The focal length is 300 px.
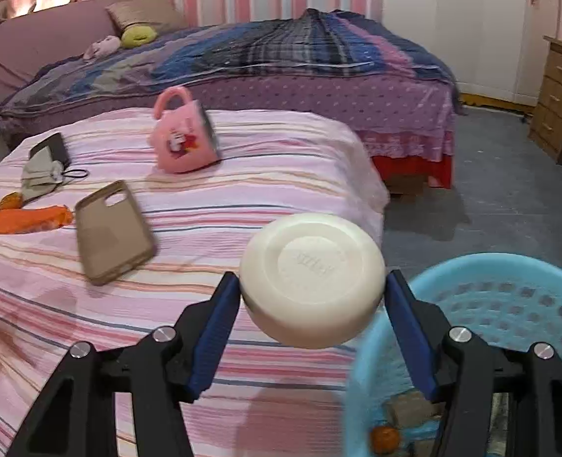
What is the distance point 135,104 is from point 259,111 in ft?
2.180

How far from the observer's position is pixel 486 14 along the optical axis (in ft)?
4.646

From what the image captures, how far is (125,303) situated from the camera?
213 mm

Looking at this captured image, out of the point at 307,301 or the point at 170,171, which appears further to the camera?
the point at 170,171

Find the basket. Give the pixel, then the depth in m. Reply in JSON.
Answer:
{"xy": [519, 320], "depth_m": 0.216}

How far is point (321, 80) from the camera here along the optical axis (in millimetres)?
774

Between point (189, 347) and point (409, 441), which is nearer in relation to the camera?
point (189, 347)

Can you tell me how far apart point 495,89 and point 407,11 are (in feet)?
3.158

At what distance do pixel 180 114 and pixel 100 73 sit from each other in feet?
3.423

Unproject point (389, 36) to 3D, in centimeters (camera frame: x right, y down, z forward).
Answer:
(47.4, -85.0, 109.6)

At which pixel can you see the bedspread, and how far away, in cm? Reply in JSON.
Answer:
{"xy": [63, 316], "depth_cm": 20.0}

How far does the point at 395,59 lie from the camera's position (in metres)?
0.745

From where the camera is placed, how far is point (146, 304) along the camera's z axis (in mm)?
211

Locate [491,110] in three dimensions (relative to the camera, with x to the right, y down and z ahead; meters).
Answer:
(1.653, -0.898, 1.844)

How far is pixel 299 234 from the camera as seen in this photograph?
120 mm

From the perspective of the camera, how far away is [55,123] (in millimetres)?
965

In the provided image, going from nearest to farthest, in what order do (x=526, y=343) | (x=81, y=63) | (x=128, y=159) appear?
(x=526, y=343) < (x=128, y=159) < (x=81, y=63)

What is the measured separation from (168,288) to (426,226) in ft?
3.093

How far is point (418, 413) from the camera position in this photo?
0.962 feet
